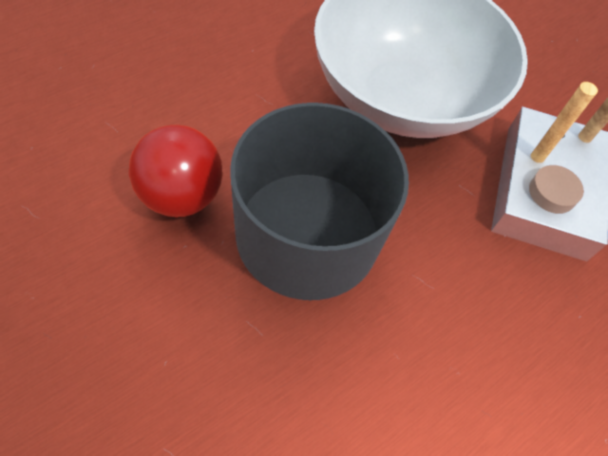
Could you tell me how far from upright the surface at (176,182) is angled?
40 deg.
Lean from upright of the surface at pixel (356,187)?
3 deg.
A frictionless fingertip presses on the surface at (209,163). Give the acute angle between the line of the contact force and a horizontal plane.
37 deg.
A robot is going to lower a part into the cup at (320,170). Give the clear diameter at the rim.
0.088 m.
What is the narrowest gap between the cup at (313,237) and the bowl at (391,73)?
0.024 m.
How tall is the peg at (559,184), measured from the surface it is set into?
0.009 m.
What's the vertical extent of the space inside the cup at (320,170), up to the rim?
0.064 m.
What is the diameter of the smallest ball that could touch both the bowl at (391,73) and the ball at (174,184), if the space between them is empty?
0.086 m.
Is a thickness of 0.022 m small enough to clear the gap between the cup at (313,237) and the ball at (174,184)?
No.
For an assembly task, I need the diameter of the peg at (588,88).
0.010 m.
